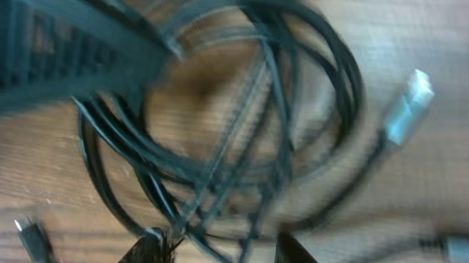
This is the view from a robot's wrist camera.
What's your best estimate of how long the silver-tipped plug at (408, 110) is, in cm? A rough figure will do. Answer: 3
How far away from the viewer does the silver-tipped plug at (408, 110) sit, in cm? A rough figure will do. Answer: 17
